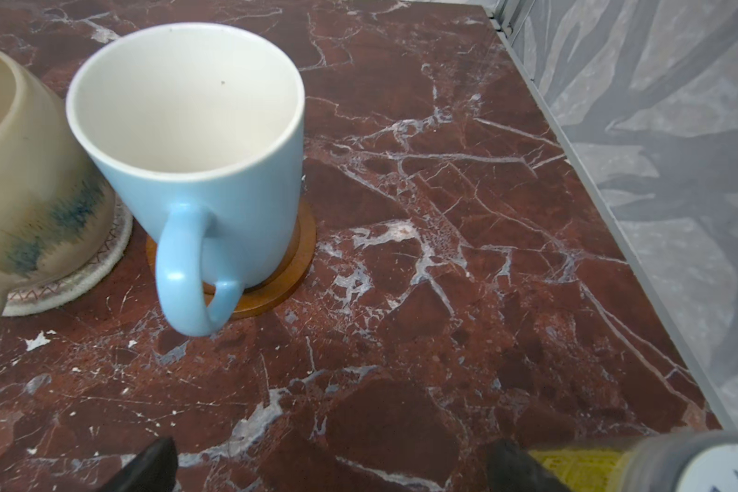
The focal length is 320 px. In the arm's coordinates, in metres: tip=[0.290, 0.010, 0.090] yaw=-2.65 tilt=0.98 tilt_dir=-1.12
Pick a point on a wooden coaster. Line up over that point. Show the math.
Wooden coaster: at (280, 286)
Where the gripper would land: (315, 457)
Gap right in the picture: about -0.024 m
Gap up in the picture: about 0.087 m
Picture right, in the arm's axes = (cos(yaw), sin(yaw)) = (cos(-2.65), sin(-2.65)) = (-0.882, -0.472)
Picture up, in the arm's axes = (-sin(yaw), cos(yaw)) = (0.472, -0.882)
Move = gap right * picture right + gap up * picture up = -0.024 * (-0.882, -0.472) + 0.087 * (0.472, -0.882) = (0.062, -0.065) m
Goal = tip + move = (0.290, 0.010) + (0.062, -0.065) = (0.352, -0.055) m
Length of the move = sqrt(0.062^2 + (-0.065)^2) = 0.090 m
Already lined up (within 0.02 m)? 0.090 >= 0.02, so no
